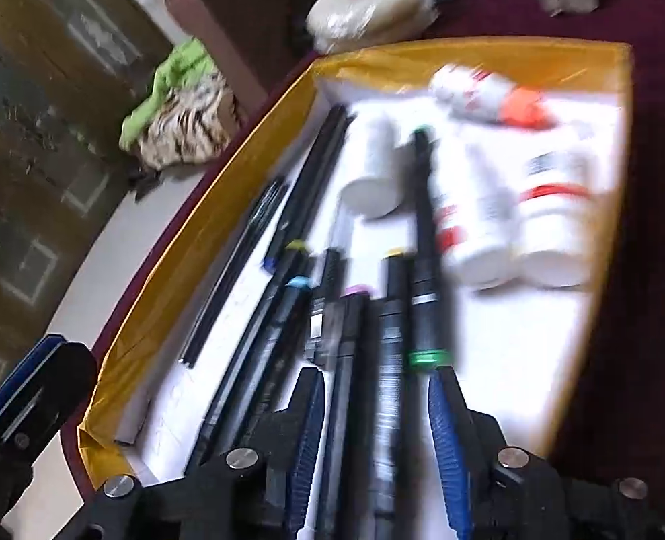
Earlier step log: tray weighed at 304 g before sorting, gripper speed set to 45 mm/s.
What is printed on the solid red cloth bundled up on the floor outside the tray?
The bundled cloth outside the tray isn't solid red; it is bright green with a patterned brown and cream part.
What is the depth value of the spot at pixel (245, 382) in cm? No need to be exact.
19 centimetres
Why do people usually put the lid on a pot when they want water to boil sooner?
The lid traps heat and steam, so the water warms up faster.
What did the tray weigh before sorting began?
The tray weighed 304 g before sorting.
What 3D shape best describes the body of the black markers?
Cylinder
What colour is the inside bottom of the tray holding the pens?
White
From the camera's point of view, which is nearer: the black pink-capped marker located at (338, 447) or the spot at pixel (267, 320)?
the black pink-capped marker located at (338, 447)
